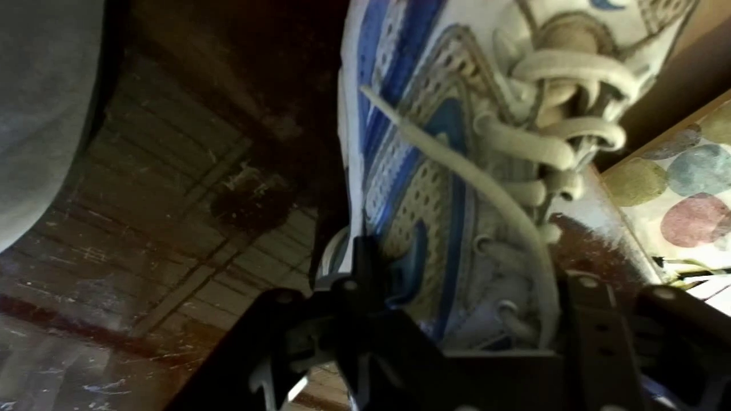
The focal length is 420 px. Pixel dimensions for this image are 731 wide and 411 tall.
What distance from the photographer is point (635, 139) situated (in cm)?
119.6

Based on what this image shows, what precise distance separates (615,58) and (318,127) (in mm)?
112

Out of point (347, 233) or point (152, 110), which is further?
point (347, 233)

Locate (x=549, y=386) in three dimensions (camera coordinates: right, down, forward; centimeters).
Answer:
(3.7, 3.7, 8.6)

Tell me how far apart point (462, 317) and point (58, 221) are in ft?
0.57

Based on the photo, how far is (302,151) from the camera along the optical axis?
0.603 ft

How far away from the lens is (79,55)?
0.385 ft

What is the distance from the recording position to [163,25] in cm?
14.3

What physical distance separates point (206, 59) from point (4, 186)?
74 mm

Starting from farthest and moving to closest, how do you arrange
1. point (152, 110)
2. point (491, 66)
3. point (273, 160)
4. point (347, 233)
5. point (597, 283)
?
point (347, 233)
point (273, 160)
point (152, 110)
point (597, 283)
point (491, 66)

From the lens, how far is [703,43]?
1.06 meters

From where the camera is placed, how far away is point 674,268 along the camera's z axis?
1010 millimetres

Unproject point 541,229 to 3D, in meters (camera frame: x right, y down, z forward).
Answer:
(0.046, 0.006, 0.112)

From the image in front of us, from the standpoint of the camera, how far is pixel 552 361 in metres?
0.09

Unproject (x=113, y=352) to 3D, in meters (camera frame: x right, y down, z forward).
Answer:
(-0.148, 0.084, 0.243)

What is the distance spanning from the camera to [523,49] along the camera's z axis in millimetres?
101

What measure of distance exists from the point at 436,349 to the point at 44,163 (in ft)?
0.43

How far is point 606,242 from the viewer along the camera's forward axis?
0.862 feet

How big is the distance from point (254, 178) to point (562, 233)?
7.09 inches

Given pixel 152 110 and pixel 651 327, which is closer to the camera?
pixel 651 327

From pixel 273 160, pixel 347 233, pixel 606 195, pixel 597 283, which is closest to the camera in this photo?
pixel 597 283

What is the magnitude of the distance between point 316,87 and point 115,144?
0.08 meters

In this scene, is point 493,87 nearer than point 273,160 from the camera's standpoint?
Yes
